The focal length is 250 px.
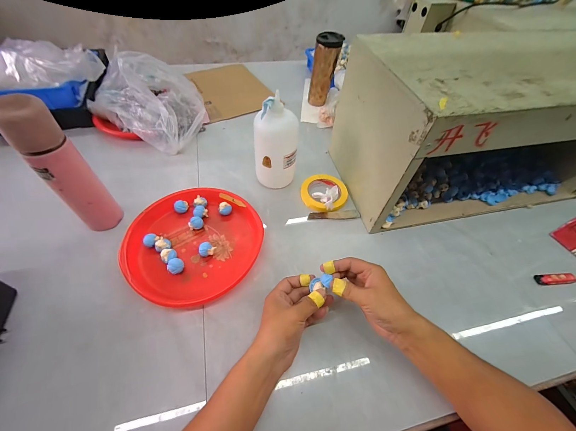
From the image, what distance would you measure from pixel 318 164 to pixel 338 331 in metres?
0.419

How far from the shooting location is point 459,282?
1.625 ft

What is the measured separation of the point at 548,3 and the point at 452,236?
2.473 feet

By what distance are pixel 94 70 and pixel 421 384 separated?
102.7 centimetres

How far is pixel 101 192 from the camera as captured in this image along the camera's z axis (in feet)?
1.550

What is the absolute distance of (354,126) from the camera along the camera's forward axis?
544 millimetres

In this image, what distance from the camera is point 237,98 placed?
2.710 ft

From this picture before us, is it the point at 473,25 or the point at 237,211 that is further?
the point at 473,25

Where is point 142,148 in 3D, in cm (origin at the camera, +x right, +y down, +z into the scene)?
(-38.4, -17.6, 66.2)

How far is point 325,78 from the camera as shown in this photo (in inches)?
29.41

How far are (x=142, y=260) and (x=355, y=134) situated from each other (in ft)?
1.630

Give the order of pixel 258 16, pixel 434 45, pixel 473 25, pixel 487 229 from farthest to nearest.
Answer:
1. pixel 258 16
2. pixel 473 25
3. pixel 487 229
4. pixel 434 45

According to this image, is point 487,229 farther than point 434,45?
Yes

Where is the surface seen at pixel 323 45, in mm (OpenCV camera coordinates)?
(99, -475, 701)

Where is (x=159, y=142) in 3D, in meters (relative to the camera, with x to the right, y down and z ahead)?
(-0.319, -0.182, 0.624)

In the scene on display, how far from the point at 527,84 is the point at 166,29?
207.1cm

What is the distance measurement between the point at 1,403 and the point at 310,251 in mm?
503

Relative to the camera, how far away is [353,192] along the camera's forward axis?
0.592 m

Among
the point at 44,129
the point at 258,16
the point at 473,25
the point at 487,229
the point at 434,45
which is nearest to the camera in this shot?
the point at 44,129

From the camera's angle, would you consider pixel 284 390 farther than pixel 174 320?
No

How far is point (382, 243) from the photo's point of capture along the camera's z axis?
53.5 centimetres

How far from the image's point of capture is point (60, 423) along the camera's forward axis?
0.330 metres

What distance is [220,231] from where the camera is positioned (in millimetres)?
528
